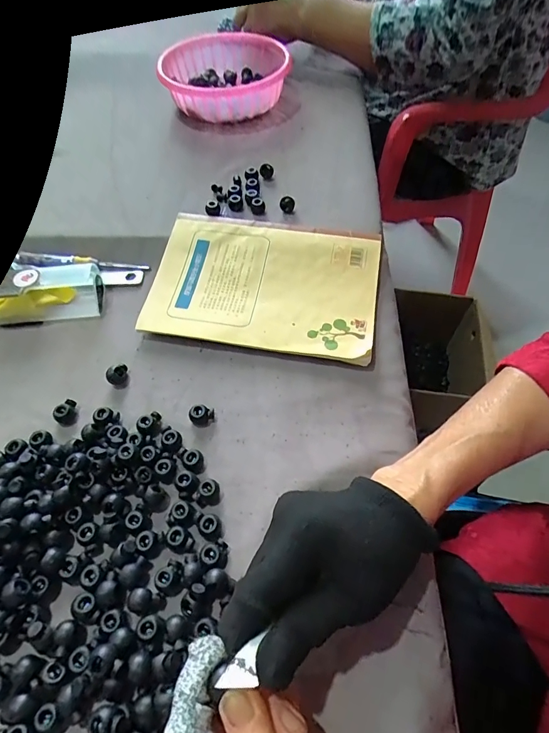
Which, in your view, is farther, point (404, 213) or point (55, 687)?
point (404, 213)

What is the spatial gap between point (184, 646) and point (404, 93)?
2.431 feet

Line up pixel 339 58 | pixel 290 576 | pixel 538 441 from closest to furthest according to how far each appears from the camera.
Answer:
1. pixel 290 576
2. pixel 538 441
3. pixel 339 58

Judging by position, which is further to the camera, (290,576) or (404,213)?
(404,213)

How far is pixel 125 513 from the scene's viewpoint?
29.3 centimetres

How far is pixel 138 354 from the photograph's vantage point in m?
0.37

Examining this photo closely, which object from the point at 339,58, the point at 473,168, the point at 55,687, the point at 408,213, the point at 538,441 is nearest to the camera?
the point at 55,687

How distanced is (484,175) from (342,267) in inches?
20.18

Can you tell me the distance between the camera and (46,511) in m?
0.28

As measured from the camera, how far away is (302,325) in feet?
1.22

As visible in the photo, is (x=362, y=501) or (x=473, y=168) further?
(x=473, y=168)

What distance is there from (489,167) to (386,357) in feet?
1.87

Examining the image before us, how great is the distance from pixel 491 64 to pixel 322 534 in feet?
2.26

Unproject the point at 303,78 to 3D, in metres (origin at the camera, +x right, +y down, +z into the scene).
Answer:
(0.042, -0.419, 0.615)

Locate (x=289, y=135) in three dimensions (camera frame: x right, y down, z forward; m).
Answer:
(0.018, -0.287, 0.526)

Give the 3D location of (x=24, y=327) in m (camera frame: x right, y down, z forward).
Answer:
(-0.233, -0.037, 0.394)

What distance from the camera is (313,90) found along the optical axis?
585 mm

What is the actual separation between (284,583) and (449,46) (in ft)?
1.97

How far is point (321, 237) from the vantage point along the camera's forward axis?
1.347ft

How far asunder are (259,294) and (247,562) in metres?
0.23

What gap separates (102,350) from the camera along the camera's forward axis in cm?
37.8

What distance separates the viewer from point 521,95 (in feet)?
2.22

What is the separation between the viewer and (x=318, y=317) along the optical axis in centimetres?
37.9
